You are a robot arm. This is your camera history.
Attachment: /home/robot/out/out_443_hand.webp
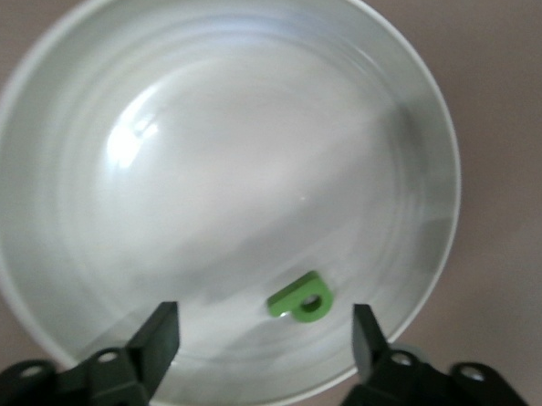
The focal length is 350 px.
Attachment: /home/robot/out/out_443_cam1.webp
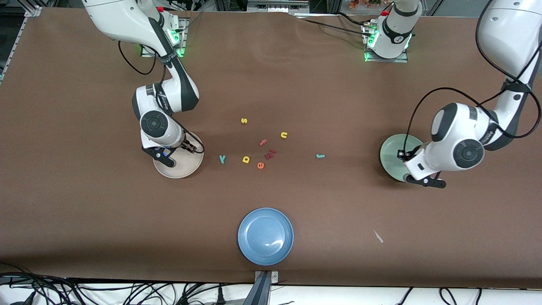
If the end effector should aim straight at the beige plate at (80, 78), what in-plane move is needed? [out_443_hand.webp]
Left 7.1 centimetres; up 10.5 centimetres.
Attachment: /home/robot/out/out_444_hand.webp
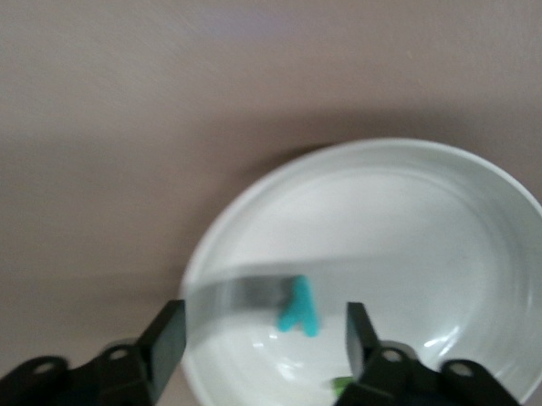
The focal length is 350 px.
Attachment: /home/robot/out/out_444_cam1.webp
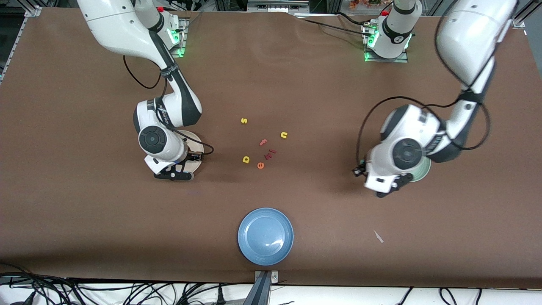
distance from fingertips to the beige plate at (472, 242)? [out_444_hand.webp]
Roughly 11.4 centimetres.
